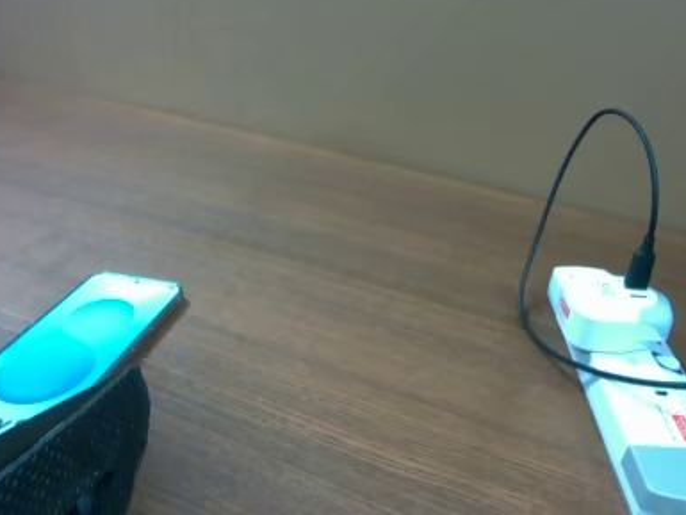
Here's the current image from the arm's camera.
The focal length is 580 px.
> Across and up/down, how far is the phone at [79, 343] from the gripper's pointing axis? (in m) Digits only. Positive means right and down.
[-0.210, 0.153]
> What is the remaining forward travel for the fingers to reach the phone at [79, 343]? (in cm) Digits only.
20.1
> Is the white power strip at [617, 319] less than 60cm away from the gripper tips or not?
Yes
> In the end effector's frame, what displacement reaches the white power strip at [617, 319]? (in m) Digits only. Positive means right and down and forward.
[0.115, 0.146, 0.218]
